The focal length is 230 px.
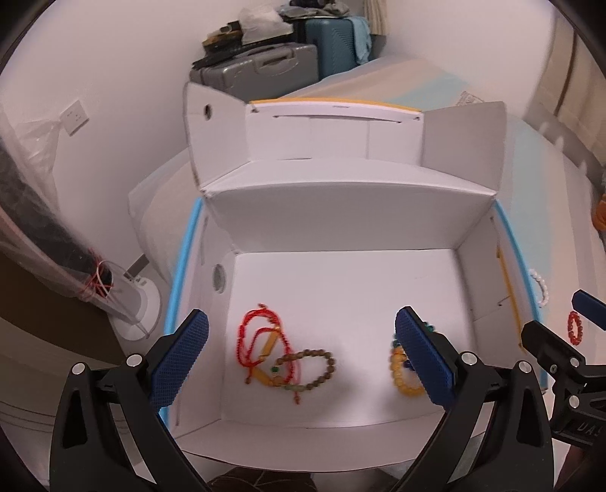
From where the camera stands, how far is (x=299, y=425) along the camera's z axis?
0.199 metres

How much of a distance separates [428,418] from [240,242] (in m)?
0.314

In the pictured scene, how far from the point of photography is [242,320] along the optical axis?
10.39 inches

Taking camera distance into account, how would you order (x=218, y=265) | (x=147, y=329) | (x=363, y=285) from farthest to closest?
(x=147, y=329) > (x=363, y=285) > (x=218, y=265)

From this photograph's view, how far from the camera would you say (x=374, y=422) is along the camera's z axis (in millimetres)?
194

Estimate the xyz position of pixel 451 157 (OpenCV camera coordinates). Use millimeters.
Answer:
(238, -145, 293)

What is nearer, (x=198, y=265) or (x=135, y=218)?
(x=198, y=265)

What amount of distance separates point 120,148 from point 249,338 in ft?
2.681

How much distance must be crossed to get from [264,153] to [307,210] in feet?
0.748

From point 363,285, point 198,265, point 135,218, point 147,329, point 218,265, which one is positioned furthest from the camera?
point 147,329

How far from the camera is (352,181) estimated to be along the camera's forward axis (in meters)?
0.206

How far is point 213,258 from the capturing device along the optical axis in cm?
23.7

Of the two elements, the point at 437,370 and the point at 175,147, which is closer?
the point at 437,370

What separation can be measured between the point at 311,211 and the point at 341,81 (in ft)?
2.011

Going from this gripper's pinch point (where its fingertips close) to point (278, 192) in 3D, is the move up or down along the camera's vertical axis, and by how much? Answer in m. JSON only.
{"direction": "up", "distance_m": 0.088}

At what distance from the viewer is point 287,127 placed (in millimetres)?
380

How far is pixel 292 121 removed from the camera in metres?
0.376

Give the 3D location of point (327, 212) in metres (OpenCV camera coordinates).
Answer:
(0.028, -0.038, 0.240)

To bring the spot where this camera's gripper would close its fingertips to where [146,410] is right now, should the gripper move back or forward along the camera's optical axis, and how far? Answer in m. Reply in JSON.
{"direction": "back", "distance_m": 0.090}

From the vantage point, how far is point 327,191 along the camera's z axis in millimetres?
216

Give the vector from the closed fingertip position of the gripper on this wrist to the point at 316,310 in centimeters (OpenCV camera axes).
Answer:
(1.8, 3.7, 13.6)

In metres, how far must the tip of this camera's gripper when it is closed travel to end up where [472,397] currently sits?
0.101

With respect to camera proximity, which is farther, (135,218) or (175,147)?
(175,147)

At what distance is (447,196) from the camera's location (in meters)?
0.211

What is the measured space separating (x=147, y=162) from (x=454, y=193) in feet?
3.109

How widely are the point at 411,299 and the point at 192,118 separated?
1.062 ft

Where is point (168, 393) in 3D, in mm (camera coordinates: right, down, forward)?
(-48, 53, 62)
